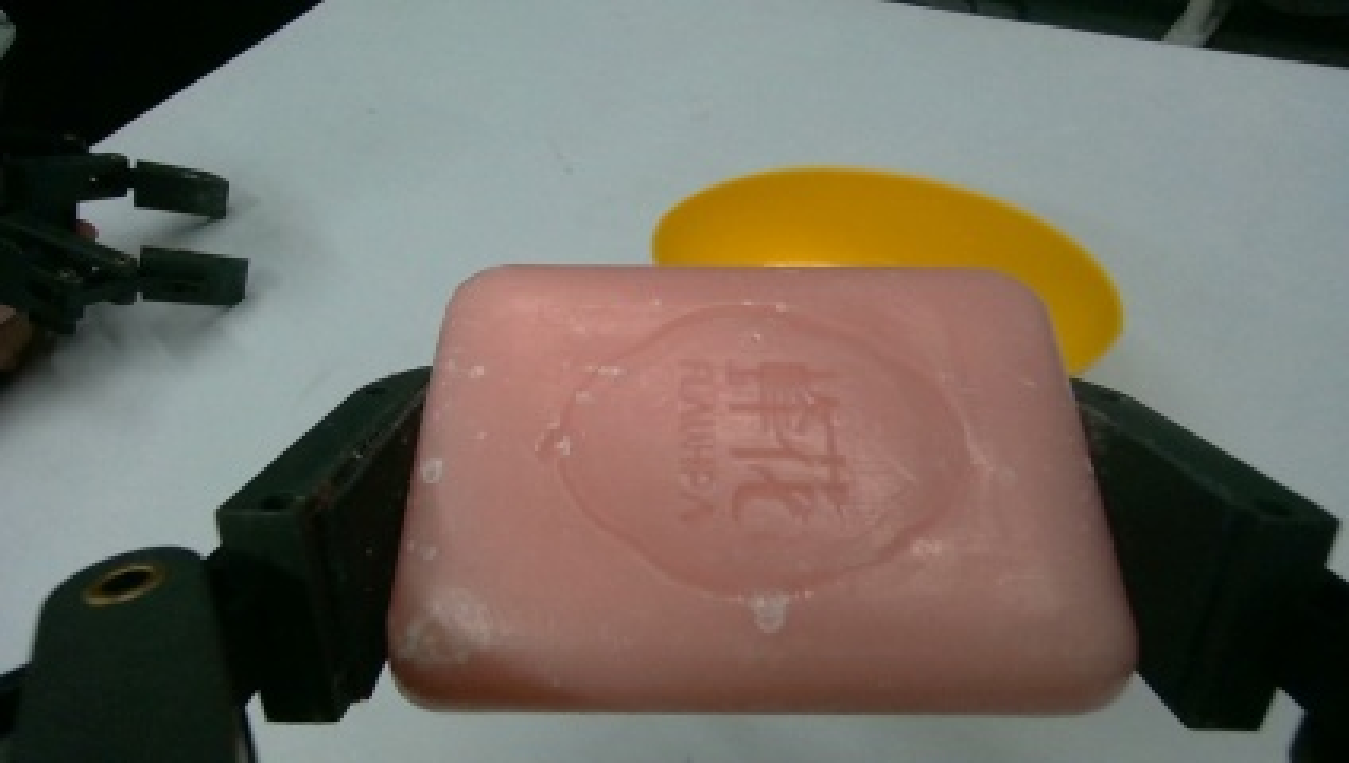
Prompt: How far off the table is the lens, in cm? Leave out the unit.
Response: 19.6

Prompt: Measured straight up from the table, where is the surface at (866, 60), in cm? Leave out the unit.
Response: 0.0

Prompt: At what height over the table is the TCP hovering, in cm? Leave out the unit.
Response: 10.1

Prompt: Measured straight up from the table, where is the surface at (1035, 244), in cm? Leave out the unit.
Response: 5.0

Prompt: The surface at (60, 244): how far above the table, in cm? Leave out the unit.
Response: 5.7

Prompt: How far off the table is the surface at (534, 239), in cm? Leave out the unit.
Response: 0.0

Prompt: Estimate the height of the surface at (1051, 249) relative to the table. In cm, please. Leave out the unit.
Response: 5.1

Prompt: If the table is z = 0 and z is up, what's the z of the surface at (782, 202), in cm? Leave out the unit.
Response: 4.8

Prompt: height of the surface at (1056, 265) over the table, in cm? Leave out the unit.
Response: 4.9

